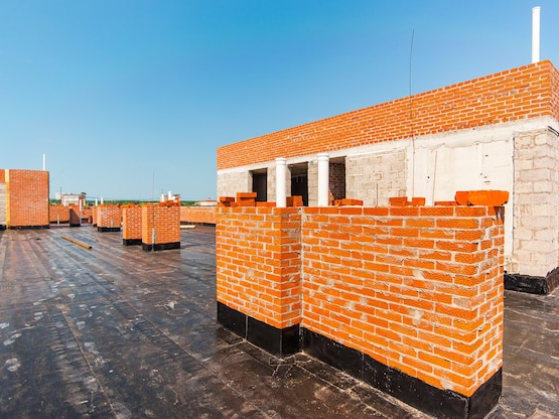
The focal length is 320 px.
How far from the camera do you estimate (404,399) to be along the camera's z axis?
2447 millimetres

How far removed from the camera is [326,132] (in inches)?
405

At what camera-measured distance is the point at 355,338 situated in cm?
285

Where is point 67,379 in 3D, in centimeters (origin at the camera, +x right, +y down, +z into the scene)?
(-187, 150, 286)

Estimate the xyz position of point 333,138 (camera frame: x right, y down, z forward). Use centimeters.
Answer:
(174, -227, 1006)

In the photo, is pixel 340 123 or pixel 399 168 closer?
pixel 399 168

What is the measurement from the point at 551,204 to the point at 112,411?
731 cm

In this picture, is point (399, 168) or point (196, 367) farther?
point (399, 168)

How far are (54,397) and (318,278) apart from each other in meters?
2.43

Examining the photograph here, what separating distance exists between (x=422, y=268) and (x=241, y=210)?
7.18ft

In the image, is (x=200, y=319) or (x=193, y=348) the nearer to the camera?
(x=193, y=348)

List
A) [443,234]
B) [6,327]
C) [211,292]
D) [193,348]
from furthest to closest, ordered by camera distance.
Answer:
[211,292] > [6,327] > [193,348] > [443,234]

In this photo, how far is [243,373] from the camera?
9.70 ft

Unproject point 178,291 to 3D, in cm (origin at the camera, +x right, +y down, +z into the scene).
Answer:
(-185, 151, 588)

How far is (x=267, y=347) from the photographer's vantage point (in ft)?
11.2

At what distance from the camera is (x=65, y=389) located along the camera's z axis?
2.70 meters

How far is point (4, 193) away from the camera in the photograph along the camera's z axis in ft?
78.4

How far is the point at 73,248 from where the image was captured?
12.1 metres

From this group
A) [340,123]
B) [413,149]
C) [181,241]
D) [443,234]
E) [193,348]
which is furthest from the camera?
[181,241]

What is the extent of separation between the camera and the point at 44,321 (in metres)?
4.33

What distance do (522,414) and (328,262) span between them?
1847 mm

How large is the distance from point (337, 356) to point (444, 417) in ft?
3.28

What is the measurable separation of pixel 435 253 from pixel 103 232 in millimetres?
20075
